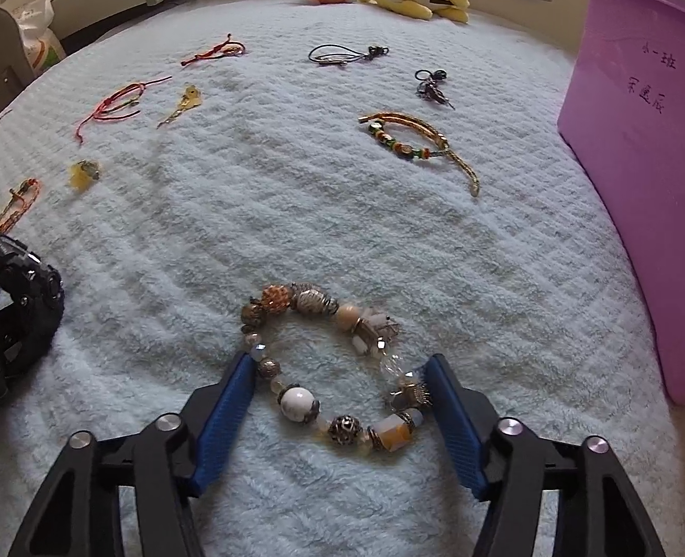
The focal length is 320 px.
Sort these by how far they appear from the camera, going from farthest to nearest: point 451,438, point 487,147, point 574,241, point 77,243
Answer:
point 487,147 > point 574,241 > point 77,243 > point 451,438

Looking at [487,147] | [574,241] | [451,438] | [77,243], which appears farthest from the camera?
[487,147]

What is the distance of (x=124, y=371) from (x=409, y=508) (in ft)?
0.376

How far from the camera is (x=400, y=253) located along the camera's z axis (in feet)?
0.460

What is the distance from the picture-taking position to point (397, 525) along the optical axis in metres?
0.080

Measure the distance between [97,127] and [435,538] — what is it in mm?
366

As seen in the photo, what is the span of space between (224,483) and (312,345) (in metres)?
0.059

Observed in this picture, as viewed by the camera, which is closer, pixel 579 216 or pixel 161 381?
pixel 161 381

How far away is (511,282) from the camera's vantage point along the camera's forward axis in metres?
0.135

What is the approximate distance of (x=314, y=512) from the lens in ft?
0.268

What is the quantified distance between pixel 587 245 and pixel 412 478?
170mm

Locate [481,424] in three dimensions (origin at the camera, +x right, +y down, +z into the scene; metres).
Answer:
(0.038, 0.039, 0.075)

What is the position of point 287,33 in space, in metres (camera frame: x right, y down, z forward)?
(-0.077, -0.351, 0.358)

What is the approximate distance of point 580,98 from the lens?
0.201 m

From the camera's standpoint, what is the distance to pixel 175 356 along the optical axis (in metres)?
0.107

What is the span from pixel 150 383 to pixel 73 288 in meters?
0.073

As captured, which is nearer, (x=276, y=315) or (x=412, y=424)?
(x=412, y=424)

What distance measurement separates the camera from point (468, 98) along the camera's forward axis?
257 mm

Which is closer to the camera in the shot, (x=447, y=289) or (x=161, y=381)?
(x=161, y=381)

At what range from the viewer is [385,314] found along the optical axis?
0.122m

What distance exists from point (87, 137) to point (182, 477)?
293mm

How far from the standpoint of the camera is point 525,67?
0.396 metres

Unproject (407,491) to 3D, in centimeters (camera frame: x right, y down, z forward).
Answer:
(2.2, 6.9, 8.7)
